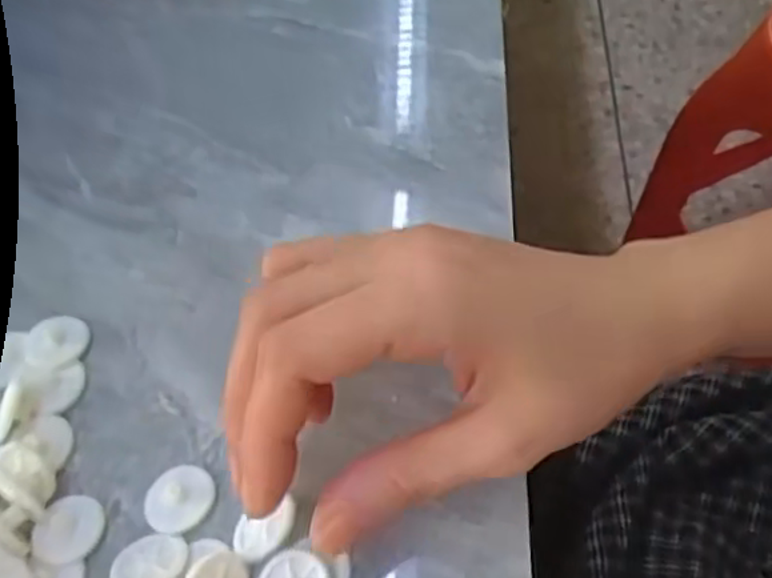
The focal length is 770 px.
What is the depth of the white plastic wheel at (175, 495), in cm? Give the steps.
Endpoints: (144, 500), (215, 500)
Real span ≈ 2.3 cm
Span in the image = 215 − 144 = 71 px
Depth = focal length × real span / span in the image = 770 × 2.3 / 71 = 24.9 cm
